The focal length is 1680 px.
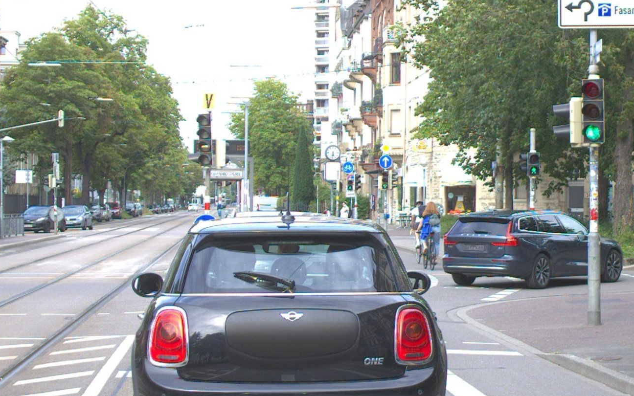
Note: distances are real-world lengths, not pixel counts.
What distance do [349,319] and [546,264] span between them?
2252 centimetres

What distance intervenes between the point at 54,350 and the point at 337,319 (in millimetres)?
10295

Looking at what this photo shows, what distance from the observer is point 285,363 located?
8482mm

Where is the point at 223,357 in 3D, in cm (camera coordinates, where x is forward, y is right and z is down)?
(835, -46, 79)

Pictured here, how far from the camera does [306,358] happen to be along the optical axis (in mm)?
8377

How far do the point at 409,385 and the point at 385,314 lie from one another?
1.24 ft

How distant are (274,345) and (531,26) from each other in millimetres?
35857

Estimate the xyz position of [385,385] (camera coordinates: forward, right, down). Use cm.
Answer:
(837, 34, 93)

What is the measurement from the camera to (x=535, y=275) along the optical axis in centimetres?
3048

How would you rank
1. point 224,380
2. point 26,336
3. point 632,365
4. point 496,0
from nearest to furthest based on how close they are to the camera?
1. point 224,380
2. point 632,365
3. point 26,336
4. point 496,0

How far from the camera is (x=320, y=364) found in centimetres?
845

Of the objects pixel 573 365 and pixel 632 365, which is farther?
pixel 573 365

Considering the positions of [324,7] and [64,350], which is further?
[324,7]

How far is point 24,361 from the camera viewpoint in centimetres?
1670

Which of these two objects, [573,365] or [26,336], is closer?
[573,365]

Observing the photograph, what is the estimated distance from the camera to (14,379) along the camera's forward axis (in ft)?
48.9

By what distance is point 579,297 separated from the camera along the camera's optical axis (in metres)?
28.9

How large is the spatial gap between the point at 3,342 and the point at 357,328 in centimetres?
1113

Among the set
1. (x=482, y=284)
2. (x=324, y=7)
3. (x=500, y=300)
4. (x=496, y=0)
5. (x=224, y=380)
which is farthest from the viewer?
(x=324, y=7)

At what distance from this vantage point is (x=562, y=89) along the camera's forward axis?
41501 millimetres

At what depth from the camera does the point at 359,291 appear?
8.85 m

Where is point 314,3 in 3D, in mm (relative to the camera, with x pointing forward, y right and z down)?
(56136, -70, -6472)

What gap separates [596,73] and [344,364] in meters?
34.8
